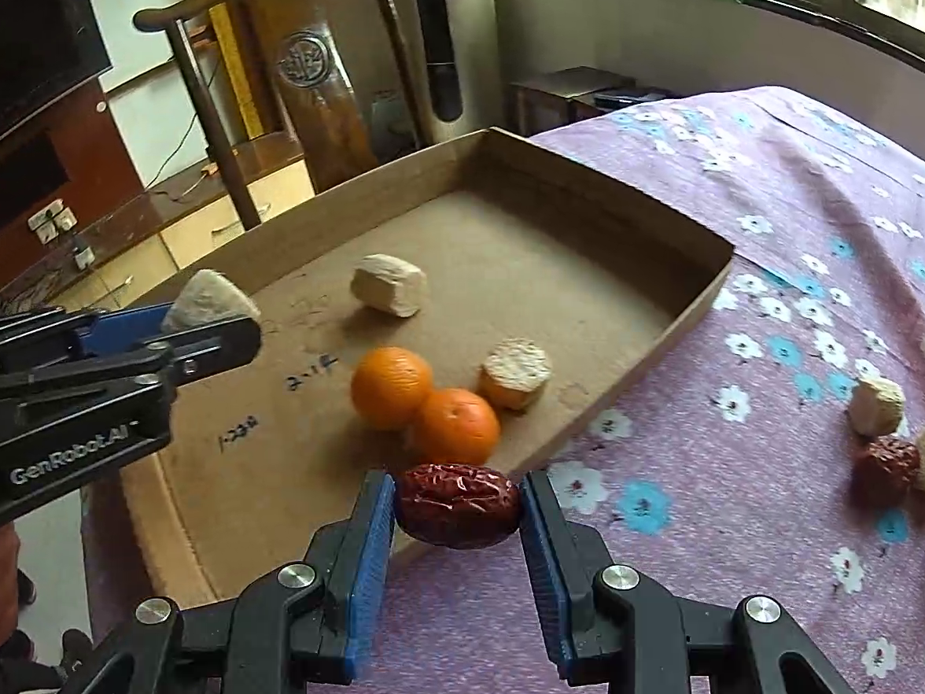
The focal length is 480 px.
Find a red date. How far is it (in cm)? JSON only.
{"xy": [457, 505], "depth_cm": 10.9}
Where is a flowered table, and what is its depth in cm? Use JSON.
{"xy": [813, 257], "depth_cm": 26.4}
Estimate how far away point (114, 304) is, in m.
1.394
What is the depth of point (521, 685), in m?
0.138
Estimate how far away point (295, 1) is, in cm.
59.1
